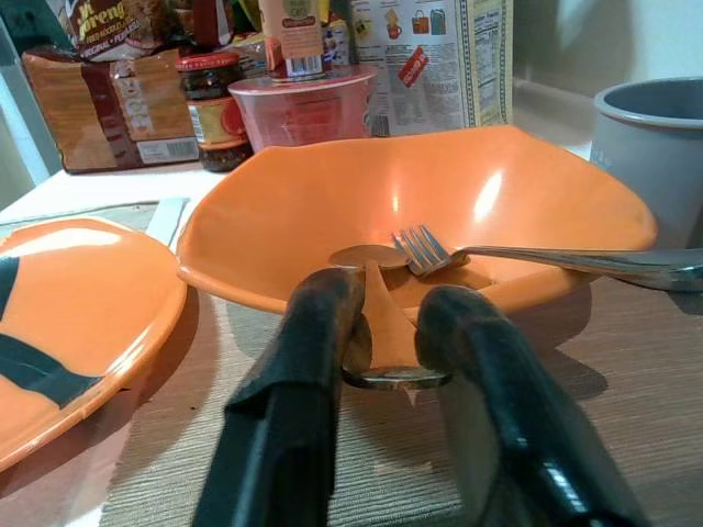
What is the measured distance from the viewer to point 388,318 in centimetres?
12.7

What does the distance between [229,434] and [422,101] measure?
1.358 feet

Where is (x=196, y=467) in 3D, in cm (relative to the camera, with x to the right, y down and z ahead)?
(-5.3, 6.8, 14.9)

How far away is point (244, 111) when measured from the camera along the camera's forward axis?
36.0 cm

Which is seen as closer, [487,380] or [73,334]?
[487,380]

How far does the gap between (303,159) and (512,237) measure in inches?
4.96

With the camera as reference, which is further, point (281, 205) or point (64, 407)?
point (281, 205)

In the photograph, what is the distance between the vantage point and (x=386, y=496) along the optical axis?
133 millimetres

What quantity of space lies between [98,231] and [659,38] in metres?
0.42

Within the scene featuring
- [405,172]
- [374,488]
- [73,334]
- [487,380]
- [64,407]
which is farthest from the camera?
[405,172]

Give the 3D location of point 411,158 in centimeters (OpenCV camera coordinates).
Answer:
(3.3, -6.1, 26.3)

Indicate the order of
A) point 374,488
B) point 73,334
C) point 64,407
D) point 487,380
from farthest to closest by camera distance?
point 73,334
point 64,407
point 374,488
point 487,380

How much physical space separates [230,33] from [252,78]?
0.05 metres

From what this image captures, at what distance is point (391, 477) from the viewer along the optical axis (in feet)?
0.45

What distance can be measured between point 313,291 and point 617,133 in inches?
6.55

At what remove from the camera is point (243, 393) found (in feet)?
0.21

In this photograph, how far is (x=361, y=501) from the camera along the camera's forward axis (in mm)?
132

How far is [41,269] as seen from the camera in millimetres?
274

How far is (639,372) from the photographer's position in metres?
0.16

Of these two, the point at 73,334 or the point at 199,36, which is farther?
the point at 199,36

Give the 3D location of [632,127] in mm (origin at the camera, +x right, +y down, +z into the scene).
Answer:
(113, -55, 181)

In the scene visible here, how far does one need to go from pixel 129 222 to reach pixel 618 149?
331 mm

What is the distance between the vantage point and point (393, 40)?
41.0 centimetres
